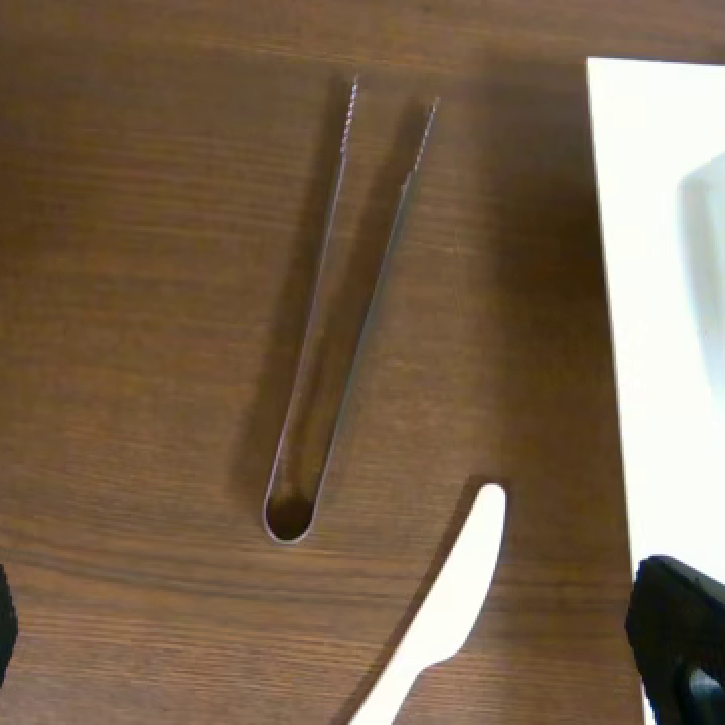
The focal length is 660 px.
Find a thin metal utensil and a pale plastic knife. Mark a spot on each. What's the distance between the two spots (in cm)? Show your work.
Thin metal utensil: pixel (299, 522), depth ≈ 28.5 cm
Pale plastic knife: pixel (442, 623), depth ≈ 27.4 cm
Gap across the image ≈ 7.3 cm
Depth gap = 28.5 - 27.4 = 1.1 cm
Straight-line distance = √(gap across the image² + depth gap²) = √(7.3² + 1.1²) = 7.4 cm
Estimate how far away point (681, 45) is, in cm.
35.8
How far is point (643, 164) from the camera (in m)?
0.287
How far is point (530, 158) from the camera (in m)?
0.336
